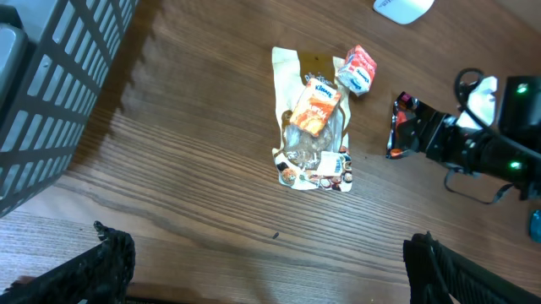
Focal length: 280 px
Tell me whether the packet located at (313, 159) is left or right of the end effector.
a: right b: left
a: right
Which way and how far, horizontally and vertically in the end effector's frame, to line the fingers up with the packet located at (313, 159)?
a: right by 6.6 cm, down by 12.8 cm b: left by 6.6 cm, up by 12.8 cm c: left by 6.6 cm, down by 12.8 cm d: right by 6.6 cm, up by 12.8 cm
a: right by 6.6 cm, down by 12.8 cm
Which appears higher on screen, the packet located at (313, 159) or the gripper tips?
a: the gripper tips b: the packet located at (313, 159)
b: the packet located at (313, 159)
